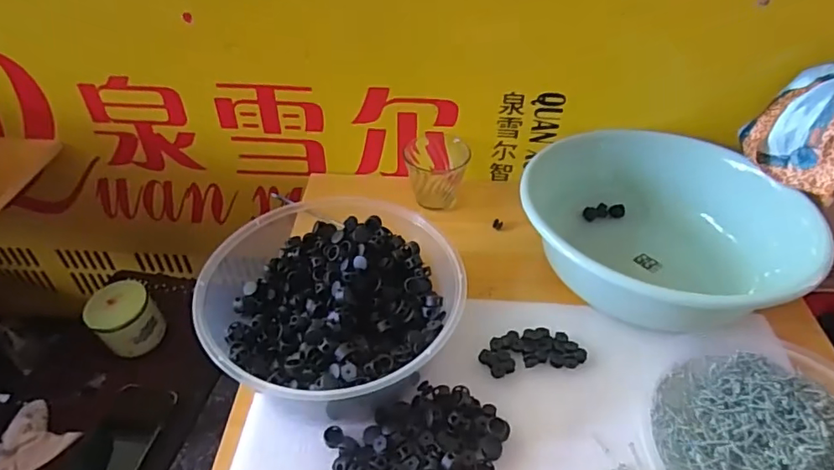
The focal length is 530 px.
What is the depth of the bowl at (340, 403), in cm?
51.9
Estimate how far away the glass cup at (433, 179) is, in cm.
72.2
